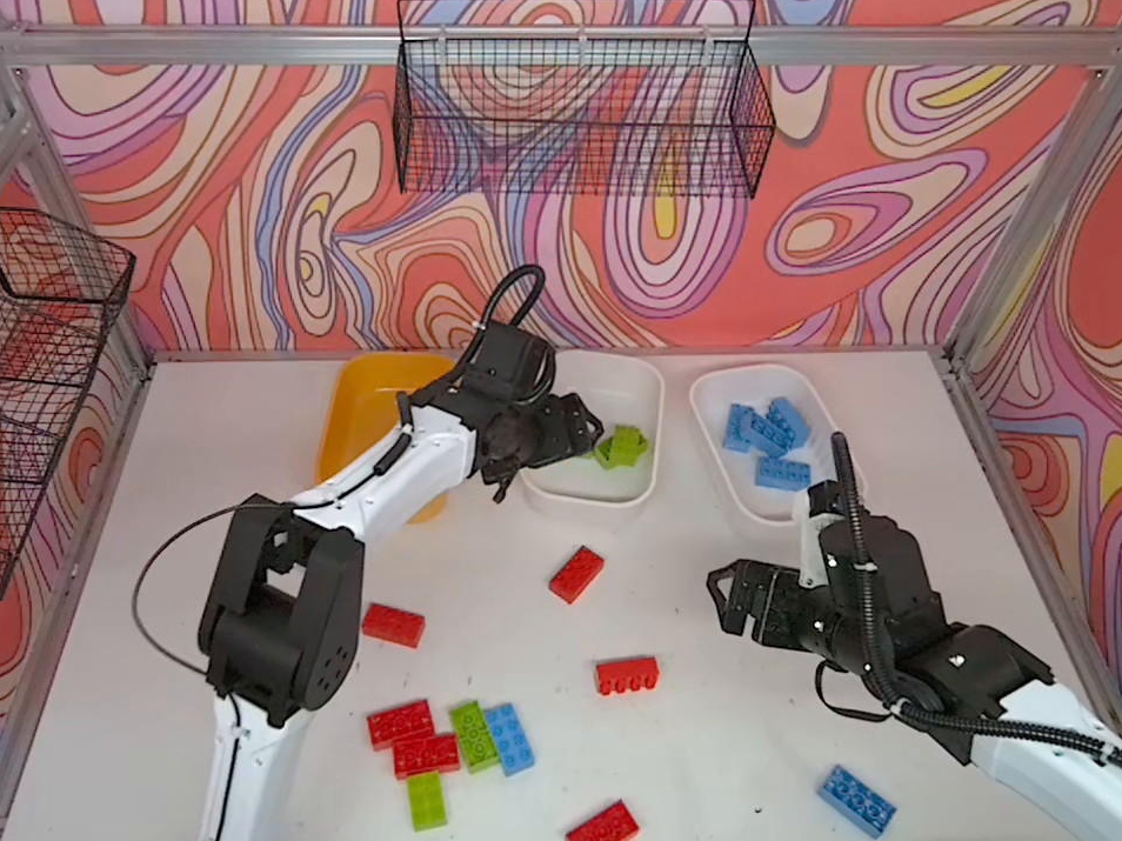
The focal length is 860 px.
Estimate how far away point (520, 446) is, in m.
0.853
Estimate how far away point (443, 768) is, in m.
0.859
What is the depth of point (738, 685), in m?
0.919
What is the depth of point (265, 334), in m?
1.262
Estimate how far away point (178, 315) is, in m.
1.234
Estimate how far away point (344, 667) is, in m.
0.604
